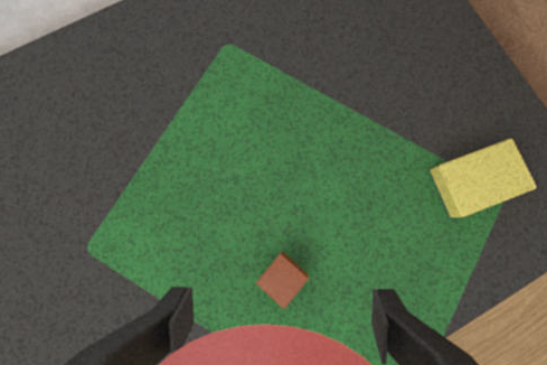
my fingertips and the cube located at [283, 280], less than 16 cm apart?
(1) Yes
(2) No
(2)
Fingertips to the point at [305, 140], what's the distance?
(1) 34 cm
(2) 19 cm
(1)
Along the gripper's pointing direction, how far is the fingertip plane from the point at [528, 200]?
(1) 31 cm
(2) 50 cm
(1)
